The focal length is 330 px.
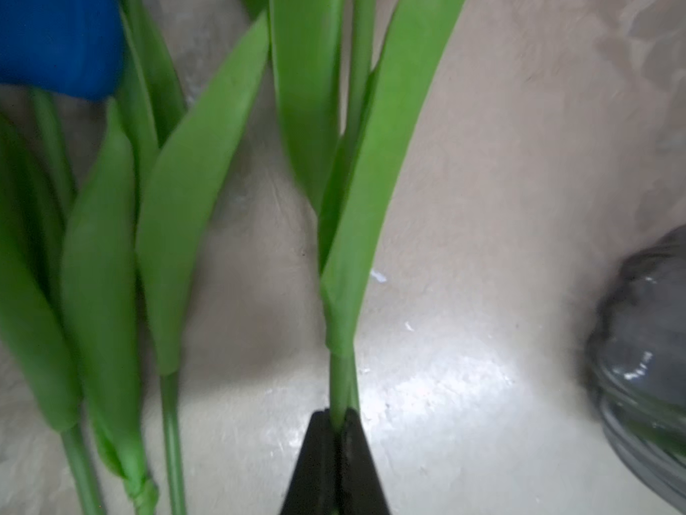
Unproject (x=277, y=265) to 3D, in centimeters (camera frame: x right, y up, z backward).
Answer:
(-2.3, -0.2, -11.6)

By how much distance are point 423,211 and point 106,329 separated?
106 millimetres

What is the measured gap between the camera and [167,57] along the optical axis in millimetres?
96

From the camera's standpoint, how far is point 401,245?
121 mm

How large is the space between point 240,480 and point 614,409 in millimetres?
137

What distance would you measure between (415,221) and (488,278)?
36mm

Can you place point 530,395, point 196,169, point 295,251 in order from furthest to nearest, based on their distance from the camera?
1. point 530,395
2. point 295,251
3. point 196,169

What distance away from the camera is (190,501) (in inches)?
4.86

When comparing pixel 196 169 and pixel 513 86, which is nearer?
pixel 196 169

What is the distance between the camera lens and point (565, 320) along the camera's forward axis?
0.14 m

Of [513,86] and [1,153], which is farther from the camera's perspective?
[513,86]

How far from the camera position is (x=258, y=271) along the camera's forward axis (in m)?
0.12

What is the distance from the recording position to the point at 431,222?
0.12 meters

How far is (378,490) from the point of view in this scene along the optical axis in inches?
2.69

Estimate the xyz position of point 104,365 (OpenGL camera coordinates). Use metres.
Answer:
(-0.072, -0.030, -0.100)

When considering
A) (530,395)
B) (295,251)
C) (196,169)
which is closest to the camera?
(196,169)

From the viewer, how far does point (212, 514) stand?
125 mm

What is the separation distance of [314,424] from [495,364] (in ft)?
0.27

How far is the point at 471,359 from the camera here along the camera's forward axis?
0.435 feet

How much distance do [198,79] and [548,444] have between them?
185 millimetres

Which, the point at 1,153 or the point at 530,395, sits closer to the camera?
the point at 1,153

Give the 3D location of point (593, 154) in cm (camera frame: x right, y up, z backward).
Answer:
(9.5, 3.7, -12.8)

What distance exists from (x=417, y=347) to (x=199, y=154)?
9.6cm
